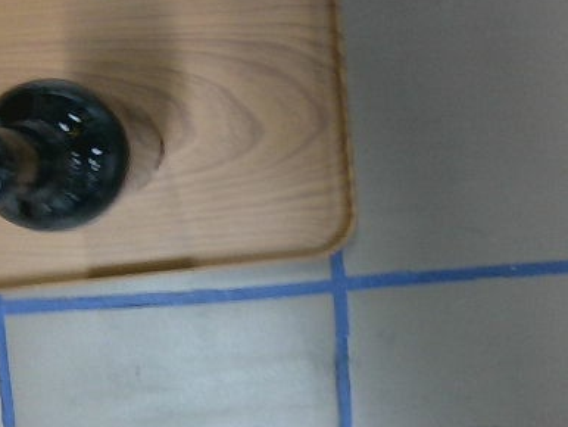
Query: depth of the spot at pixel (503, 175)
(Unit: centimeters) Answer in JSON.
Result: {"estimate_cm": 46}
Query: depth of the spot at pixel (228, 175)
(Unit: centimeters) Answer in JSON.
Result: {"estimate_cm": 45}
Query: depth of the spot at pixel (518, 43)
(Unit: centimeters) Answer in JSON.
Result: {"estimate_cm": 45}
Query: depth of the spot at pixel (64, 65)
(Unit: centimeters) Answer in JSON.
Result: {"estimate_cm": 43}
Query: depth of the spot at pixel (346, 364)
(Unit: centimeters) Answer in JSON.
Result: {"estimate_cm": 47}
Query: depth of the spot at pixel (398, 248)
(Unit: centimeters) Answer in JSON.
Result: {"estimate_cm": 46}
